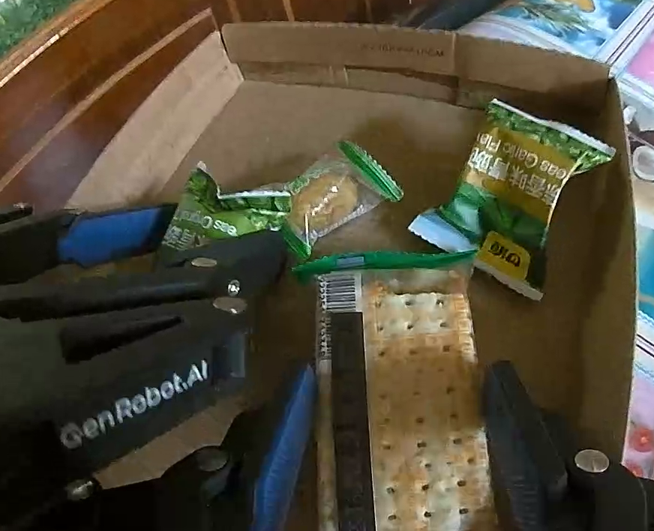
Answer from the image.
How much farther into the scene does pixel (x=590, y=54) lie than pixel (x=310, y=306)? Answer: about 6.1 centimetres
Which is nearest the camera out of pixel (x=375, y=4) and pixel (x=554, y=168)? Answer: pixel (x=554, y=168)
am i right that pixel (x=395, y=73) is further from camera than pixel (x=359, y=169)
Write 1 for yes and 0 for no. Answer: 1
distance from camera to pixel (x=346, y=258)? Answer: about 15.1 centimetres
